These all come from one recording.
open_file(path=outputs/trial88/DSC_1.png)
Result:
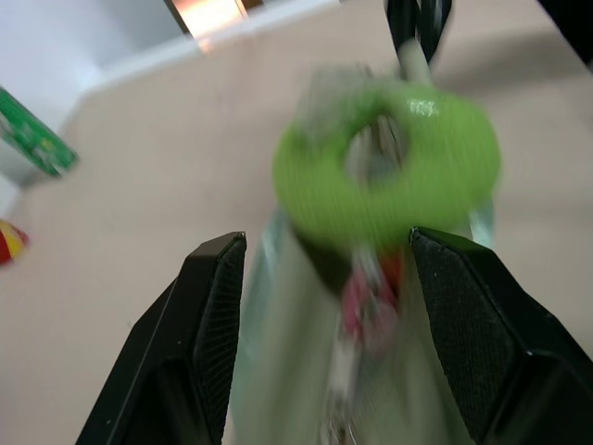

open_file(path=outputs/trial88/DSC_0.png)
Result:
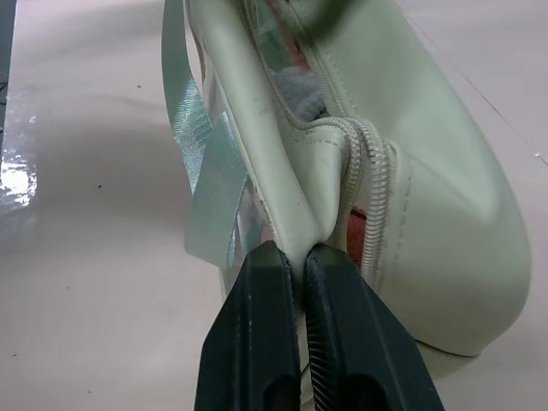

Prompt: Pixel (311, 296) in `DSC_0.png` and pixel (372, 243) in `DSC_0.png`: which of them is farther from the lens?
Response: Pixel (372, 243) in `DSC_0.png` sits farther back.

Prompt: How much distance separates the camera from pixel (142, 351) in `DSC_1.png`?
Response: 60 mm or so.

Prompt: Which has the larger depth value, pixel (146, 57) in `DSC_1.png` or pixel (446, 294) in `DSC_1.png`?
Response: I'd go with pixel (146, 57) in `DSC_1.png`.

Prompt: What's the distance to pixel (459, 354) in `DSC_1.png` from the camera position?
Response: Roughly 74 mm.

